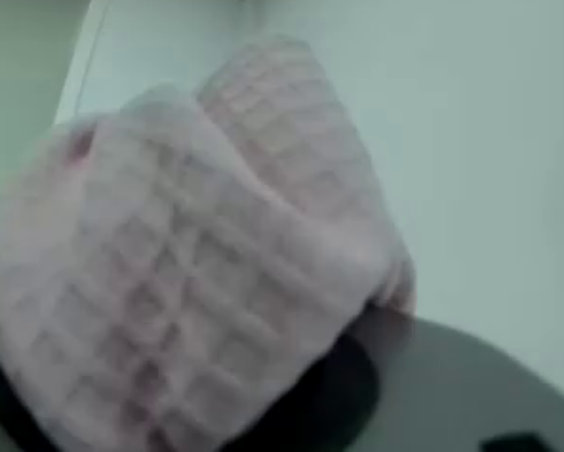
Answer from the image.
Query: Could you estimate how much farther the point at (16, 147) is from the camera than the point at (439, 172)?
a: 668 mm b: 209 mm c: 373 mm d: 1197 mm
Result: c: 373 mm
Query: From the camera, how far is the point at (322, 52)?
a: 1101 mm b: 1592 mm c: 2301 mm
Result: a: 1101 mm
Query: Which lies at the greater depth: the point at (361, 29) or the point at (35, 105)?
a: the point at (361, 29) b: the point at (35, 105)
Result: b: the point at (35, 105)
